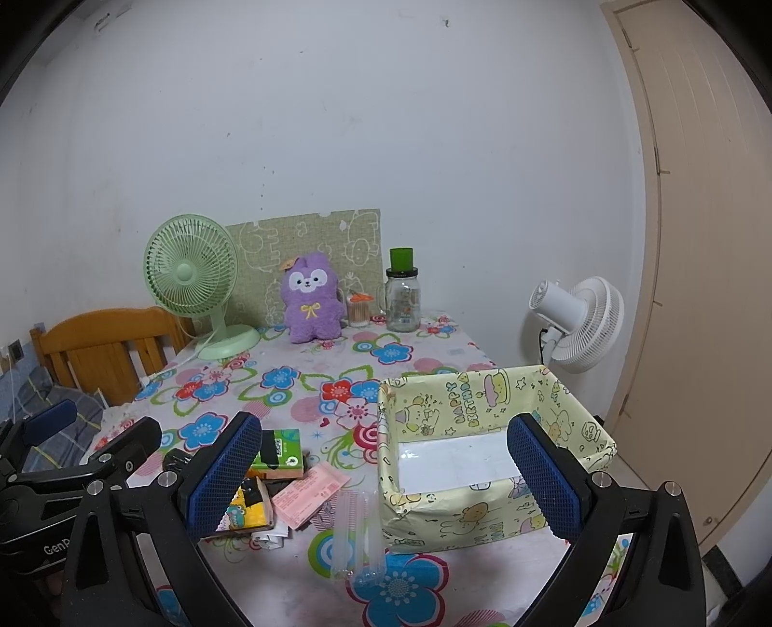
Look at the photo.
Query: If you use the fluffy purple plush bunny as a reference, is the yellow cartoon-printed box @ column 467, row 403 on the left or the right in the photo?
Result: right
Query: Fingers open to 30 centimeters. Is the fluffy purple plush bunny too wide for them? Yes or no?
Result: no
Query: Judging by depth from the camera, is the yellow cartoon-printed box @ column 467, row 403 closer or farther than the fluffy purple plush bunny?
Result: closer
